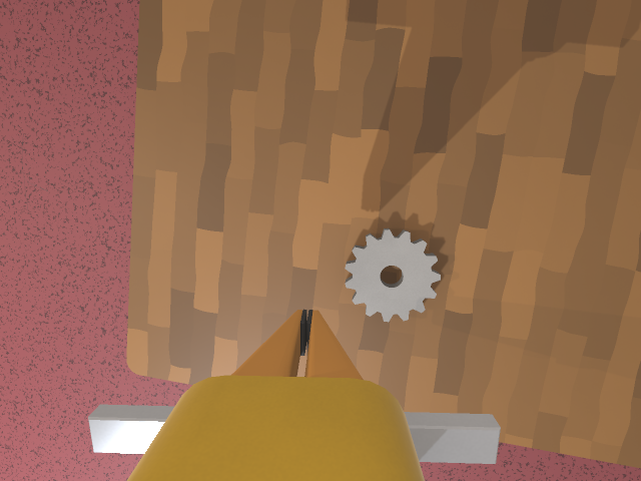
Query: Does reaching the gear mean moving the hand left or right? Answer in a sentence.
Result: The gear is positioned to the gripper's right.
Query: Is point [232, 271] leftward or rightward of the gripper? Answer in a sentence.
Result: The lateral correction needed for point [232, 271] is to the left.
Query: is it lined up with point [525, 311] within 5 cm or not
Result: No.
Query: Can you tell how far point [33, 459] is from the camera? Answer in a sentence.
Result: Point [33, 459] sits 25.8 cm from the camera.
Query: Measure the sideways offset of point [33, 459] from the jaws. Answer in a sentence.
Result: With respect to the gripper tips, the lateral displacement of point [33, 459] is 21.1 cm to the left.
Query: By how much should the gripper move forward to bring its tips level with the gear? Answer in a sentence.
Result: The forward distance from the fingertips along the gripper's axis to the gear is 3.9 cm.
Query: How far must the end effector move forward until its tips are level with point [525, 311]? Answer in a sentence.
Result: The axial distance from the jaws to point [525, 311] is 4.0 cm.
